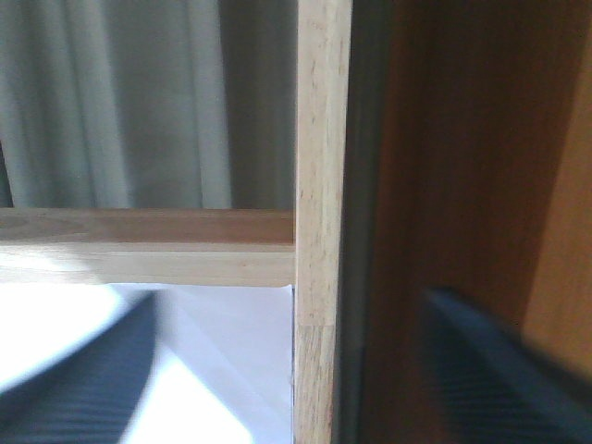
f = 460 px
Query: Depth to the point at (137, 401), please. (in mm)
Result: Maybe 98 mm.
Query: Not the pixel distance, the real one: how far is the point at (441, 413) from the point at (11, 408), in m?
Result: Roughly 0.088 m in a straight line.
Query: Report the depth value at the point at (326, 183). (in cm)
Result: 15.6 cm.
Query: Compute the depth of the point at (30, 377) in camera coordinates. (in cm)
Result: Its depth is about 7.8 cm.
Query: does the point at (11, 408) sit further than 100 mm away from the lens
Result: no
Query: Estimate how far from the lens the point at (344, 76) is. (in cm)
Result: Somewhere near 14.4 cm.
